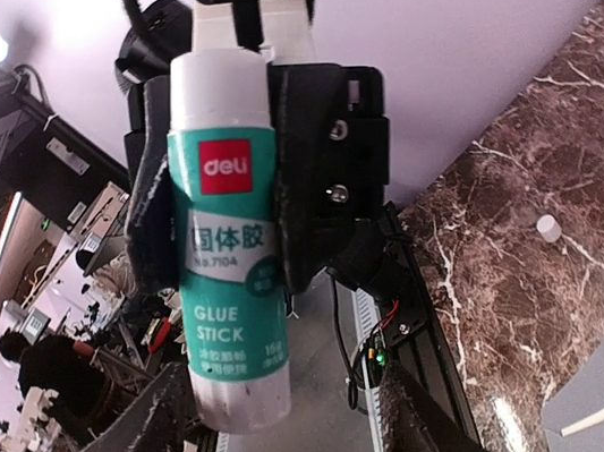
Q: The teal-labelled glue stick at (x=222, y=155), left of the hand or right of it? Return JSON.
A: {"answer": "left"}
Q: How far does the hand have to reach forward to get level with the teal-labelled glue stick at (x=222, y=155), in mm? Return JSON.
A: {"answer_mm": 6}
